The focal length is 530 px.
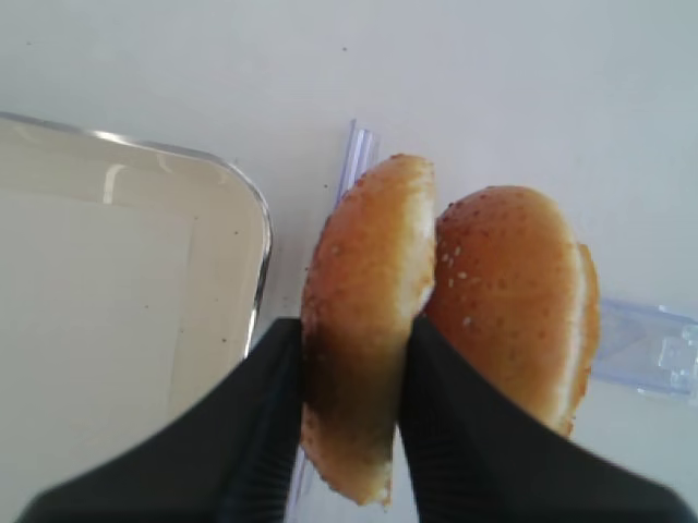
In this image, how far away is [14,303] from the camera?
0.682ft

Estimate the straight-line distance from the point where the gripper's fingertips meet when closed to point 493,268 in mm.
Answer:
43

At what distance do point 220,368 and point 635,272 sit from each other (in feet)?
0.570

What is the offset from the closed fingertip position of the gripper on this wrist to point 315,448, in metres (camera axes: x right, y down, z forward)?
(-0.008, 0.022, 0.002)

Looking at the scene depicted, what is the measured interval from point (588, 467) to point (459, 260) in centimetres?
8.2

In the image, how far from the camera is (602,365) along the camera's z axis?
0.223 metres

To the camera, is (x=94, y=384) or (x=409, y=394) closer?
(x=409, y=394)

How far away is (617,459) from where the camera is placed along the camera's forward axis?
0.750 ft

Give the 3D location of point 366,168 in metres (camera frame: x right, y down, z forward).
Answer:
(0.006, -0.030, 0.211)

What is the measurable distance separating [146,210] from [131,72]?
2.05 inches

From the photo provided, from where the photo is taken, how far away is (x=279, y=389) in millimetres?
91

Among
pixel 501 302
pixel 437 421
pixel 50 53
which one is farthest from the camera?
pixel 50 53

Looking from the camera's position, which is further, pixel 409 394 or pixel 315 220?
pixel 315 220

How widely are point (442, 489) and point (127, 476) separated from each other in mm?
44

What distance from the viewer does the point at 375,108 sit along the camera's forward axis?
0.685 feet

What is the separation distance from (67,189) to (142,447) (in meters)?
0.164

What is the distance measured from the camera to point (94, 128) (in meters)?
0.203

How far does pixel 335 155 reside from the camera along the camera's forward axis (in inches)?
8.27

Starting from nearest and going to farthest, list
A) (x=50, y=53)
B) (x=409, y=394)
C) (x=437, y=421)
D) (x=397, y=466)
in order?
1. (x=437, y=421)
2. (x=409, y=394)
3. (x=50, y=53)
4. (x=397, y=466)

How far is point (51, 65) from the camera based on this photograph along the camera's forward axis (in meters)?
0.200

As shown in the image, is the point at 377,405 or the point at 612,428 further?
the point at 612,428

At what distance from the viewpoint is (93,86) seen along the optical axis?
0.202 m

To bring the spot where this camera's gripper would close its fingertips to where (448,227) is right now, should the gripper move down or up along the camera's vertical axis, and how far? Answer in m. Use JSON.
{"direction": "up", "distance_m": 0.030}

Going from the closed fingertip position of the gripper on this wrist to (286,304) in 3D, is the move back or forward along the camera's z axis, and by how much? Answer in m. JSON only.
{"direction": "forward", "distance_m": 0.092}

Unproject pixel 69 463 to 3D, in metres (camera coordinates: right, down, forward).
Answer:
(-0.114, 0.088, 0.216)

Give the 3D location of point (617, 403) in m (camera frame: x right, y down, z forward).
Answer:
(0.112, 0.067, 0.226)
